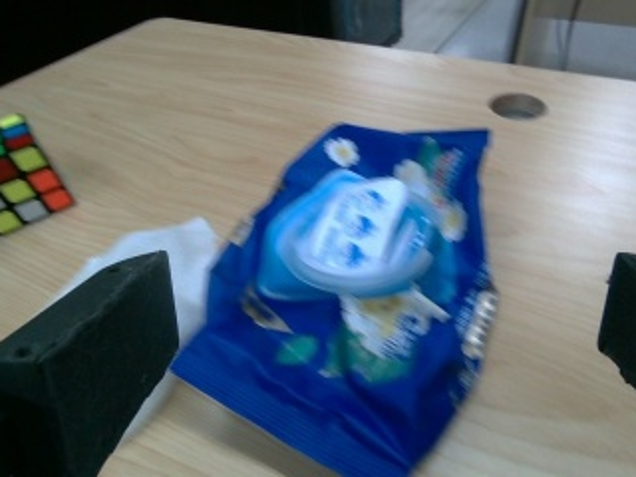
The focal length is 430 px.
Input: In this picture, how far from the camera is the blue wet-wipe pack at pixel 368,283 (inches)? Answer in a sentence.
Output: The blue wet-wipe pack at pixel 368,283 sits 8.2 inches from the camera.
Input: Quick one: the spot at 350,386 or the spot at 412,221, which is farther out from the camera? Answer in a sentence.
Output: Of the pair the spot at 412,221 and the spot at 350,386, the one farther out is the spot at 412,221.
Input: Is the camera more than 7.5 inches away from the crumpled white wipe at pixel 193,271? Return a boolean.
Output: True
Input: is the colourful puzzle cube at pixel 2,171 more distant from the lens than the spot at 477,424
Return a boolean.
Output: True
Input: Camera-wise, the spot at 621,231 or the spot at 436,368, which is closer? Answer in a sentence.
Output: The spot at 621,231 and the spot at 436,368 differ in depth, and the closer of them is the spot at 436,368.
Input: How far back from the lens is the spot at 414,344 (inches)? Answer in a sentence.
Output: The spot at 414,344 sits 7.6 inches from the camera.
